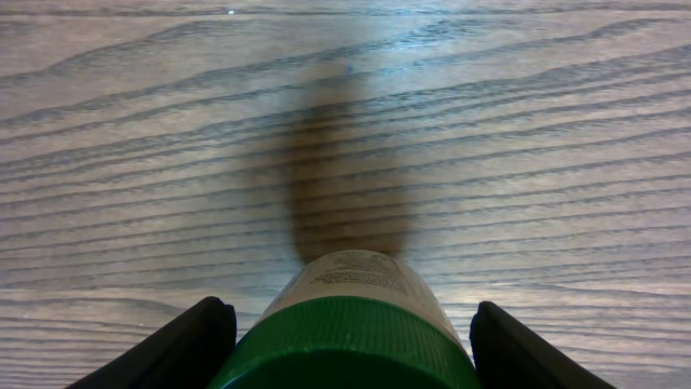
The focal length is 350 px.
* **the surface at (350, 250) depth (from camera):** 161 millimetres.
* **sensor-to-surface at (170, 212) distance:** 160 millimetres.
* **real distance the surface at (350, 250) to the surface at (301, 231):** 24 millimetres.
